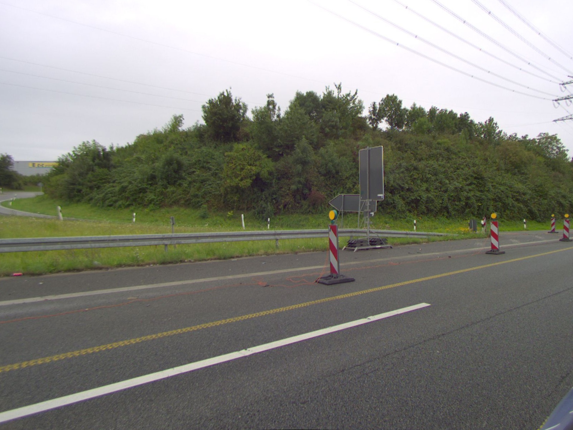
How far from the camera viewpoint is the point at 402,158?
128ft

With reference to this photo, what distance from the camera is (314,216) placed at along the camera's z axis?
32.9 meters

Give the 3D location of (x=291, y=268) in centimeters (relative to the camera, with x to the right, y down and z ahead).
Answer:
(14, 129, 896)

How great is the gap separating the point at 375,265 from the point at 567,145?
78272 mm

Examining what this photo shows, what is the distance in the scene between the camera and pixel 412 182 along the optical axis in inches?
1406

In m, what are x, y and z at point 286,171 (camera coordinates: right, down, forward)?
(-0.01, -4.14, 35.61)

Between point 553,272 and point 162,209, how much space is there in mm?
32653

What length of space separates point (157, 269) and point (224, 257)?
8.07 feet

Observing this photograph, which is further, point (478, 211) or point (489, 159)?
point (489, 159)

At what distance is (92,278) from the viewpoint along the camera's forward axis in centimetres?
774

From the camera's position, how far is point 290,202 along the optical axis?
33537 millimetres

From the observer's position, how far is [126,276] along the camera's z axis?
7926 millimetres

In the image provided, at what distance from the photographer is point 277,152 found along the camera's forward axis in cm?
3760

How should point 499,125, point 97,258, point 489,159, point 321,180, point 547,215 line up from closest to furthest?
point 97,258
point 321,180
point 547,215
point 489,159
point 499,125

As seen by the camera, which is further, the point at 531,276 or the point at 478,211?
the point at 478,211

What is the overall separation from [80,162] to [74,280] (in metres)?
42.3

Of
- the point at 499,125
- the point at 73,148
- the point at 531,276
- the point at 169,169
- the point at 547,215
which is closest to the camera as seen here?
the point at 531,276

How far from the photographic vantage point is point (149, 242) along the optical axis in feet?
34.0

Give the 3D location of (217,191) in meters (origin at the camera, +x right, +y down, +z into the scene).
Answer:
(-6.71, -2.18, 34.89)

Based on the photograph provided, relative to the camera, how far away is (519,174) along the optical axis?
4987 cm

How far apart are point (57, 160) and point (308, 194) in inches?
1705

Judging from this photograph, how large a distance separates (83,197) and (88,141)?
14.9 meters

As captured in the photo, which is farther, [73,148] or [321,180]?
[73,148]
